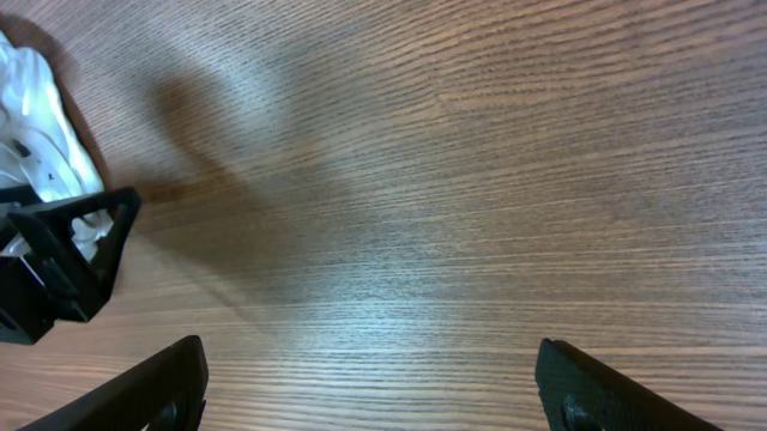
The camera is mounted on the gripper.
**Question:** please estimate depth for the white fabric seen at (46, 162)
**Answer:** 27.7 cm

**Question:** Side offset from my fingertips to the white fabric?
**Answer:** 24.2 cm left

